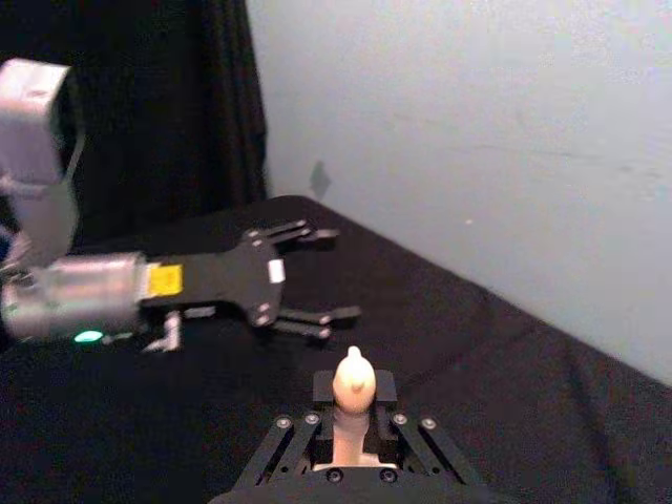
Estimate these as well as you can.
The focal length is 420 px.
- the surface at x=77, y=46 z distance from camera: 27.2 inches
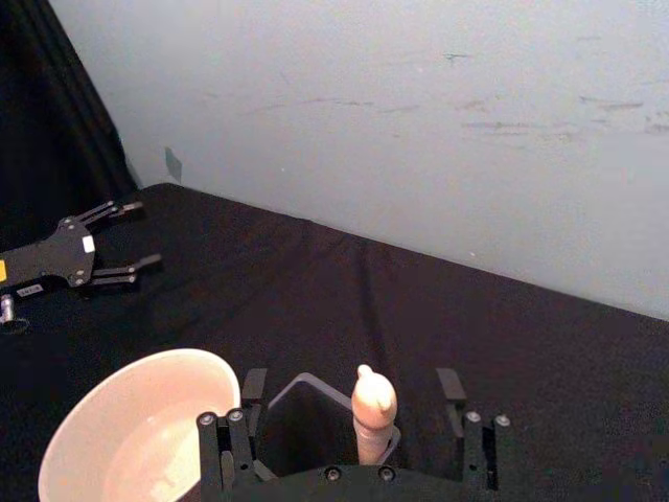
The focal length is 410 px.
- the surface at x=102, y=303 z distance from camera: 20.9 inches
